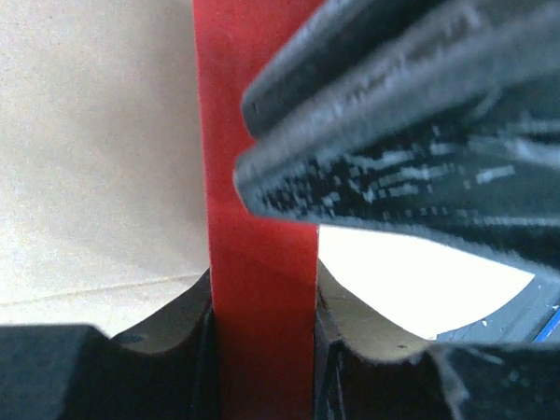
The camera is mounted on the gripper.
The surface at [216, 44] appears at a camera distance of 7 centimeters.
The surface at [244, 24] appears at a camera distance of 7 centimeters.
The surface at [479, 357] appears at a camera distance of 3 centimeters.
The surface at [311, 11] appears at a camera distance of 7 centimeters.
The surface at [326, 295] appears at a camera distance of 10 centimeters.
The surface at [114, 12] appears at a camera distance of 14 centimeters.
